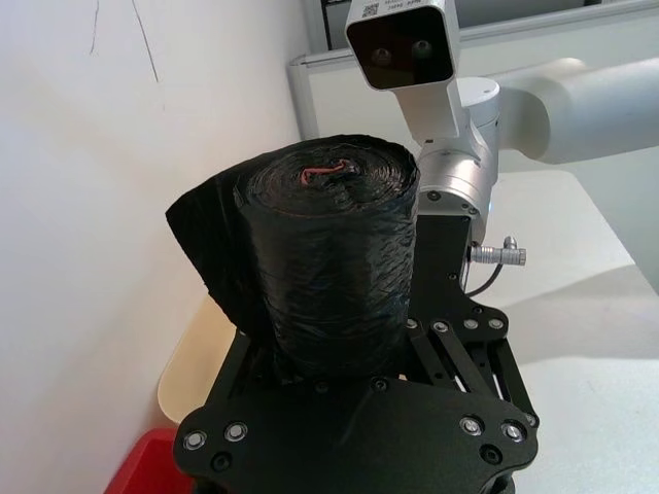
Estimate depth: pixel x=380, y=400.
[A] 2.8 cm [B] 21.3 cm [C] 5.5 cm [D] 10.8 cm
[D] 10.8 cm
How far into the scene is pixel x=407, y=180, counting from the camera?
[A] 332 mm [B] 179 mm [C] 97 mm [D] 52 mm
[C] 97 mm
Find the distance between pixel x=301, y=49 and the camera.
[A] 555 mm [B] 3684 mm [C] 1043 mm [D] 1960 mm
[C] 1043 mm
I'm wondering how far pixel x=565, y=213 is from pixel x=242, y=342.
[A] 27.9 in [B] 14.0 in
[A] 27.9 in
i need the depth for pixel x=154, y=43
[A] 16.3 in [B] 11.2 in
[A] 16.3 in
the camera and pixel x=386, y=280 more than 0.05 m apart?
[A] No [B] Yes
[B] Yes
